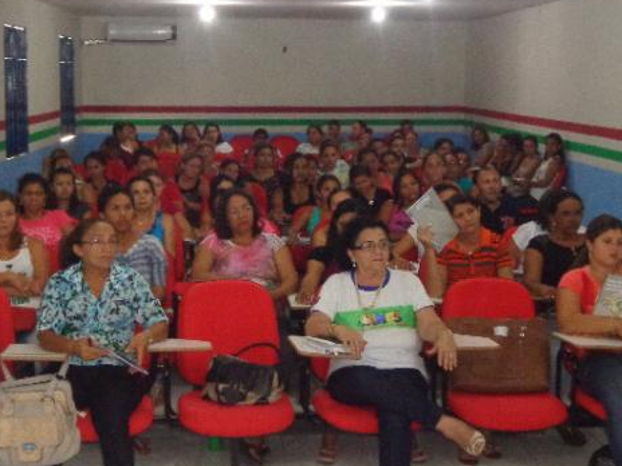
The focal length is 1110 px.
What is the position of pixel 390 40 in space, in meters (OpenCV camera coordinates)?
(1.21, -2.93, 16.91)

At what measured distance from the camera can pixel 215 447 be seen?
16.8 ft

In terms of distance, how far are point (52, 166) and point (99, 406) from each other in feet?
16.7

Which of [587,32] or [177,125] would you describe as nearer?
[587,32]

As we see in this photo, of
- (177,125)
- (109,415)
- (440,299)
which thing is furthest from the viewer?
(177,125)

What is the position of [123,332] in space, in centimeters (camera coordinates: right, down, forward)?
(-76, 41, 451)

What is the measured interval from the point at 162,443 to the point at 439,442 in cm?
131

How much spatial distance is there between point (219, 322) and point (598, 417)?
5.39 ft

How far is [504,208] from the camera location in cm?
797

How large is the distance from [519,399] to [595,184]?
22.2ft

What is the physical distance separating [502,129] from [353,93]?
10.0ft

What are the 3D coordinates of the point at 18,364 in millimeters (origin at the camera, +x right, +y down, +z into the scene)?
(-1248, 563, 4708)

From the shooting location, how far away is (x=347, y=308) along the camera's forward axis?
4684mm

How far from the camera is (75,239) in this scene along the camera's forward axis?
455cm

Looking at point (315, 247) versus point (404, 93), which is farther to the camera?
point (404, 93)

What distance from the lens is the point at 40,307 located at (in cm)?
445

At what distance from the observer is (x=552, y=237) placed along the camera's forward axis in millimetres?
5993

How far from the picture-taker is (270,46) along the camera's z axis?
54.7 feet

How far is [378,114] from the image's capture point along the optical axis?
17059mm

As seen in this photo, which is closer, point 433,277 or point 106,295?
point 106,295

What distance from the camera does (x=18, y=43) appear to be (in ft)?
37.9

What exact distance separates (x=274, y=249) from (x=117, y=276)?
153 cm

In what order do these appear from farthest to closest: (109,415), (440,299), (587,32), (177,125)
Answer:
(177,125)
(587,32)
(440,299)
(109,415)
